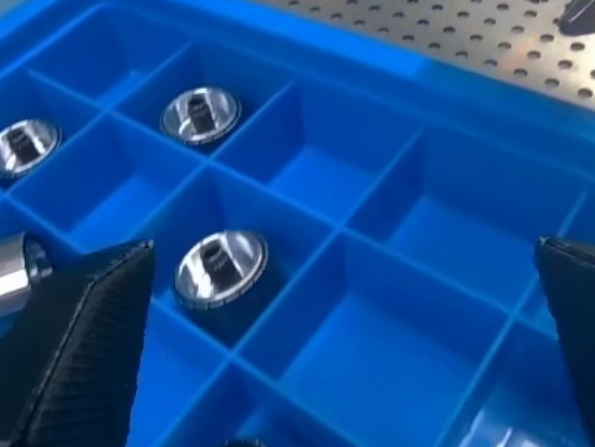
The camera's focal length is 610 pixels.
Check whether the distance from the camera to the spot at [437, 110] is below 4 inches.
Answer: No
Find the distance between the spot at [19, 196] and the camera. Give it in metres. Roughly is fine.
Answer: The camera is 0.22 metres from the spot at [19, 196].
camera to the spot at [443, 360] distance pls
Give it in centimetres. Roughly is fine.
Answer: Roughly 19 centimetres.
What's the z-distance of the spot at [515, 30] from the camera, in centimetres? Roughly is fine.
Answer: Close to 31 centimetres.
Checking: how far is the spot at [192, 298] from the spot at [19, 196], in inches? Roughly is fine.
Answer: It comes to 3 inches.
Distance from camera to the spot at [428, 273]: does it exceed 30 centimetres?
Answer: No
